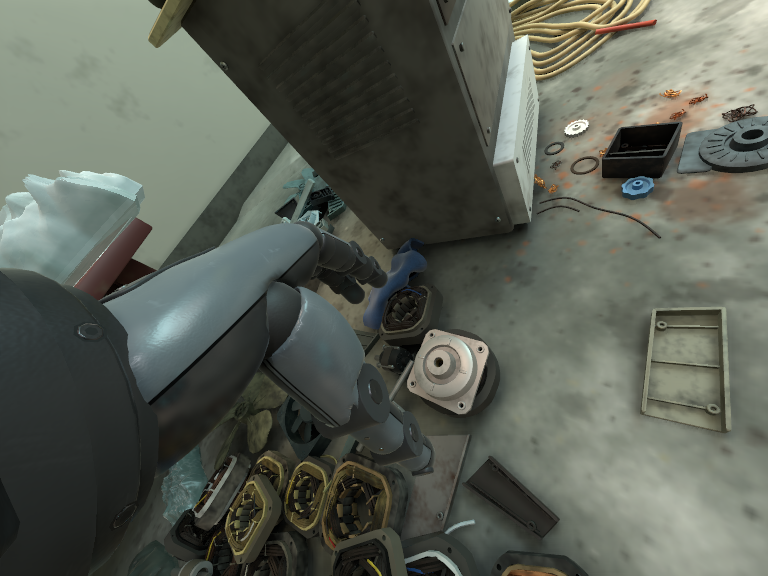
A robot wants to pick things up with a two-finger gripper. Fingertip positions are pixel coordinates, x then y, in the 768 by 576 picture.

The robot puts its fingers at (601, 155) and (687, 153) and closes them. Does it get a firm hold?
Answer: Yes

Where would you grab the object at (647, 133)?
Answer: [[594, 168], [679, 167]]

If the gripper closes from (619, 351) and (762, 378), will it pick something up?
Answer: Yes

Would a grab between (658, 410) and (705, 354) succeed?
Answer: No

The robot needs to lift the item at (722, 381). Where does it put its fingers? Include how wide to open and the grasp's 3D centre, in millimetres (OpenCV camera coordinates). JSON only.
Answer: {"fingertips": [[628, 354], [747, 375]], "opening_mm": 68, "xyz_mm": [250, 63, 234]}

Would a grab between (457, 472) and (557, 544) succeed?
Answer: No

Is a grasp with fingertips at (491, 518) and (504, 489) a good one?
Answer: Yes

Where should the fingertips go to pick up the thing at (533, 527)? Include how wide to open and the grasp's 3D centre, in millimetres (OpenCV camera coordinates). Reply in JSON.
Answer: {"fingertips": [[501, 523], [507, 493]], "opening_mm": 24, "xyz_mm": [108, 198, 252]}

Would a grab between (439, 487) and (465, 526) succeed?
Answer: Yes

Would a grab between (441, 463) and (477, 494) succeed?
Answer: No

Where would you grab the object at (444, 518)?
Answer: [[437, 487], [469, 507]]

